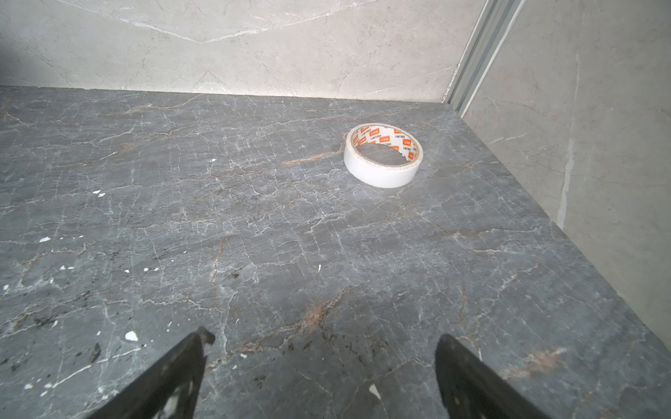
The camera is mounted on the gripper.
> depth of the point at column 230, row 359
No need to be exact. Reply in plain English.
It's about 6 inches away.
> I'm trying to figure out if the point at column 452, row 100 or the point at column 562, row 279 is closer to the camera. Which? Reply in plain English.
The point at column 562, row 279.
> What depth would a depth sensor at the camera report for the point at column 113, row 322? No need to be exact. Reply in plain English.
6 inches or so.
